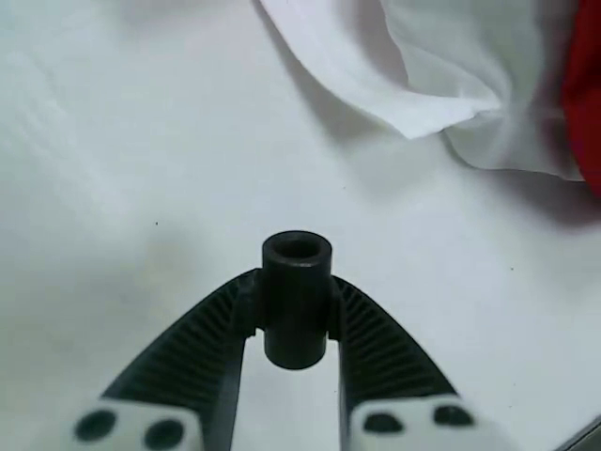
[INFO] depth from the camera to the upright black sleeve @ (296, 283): 0.120 m.
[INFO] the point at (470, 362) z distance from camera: 0.209 m.
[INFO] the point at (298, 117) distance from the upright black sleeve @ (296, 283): 0.098 m.
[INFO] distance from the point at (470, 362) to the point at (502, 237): 0.063 m.
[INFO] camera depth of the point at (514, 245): 0.209 m.
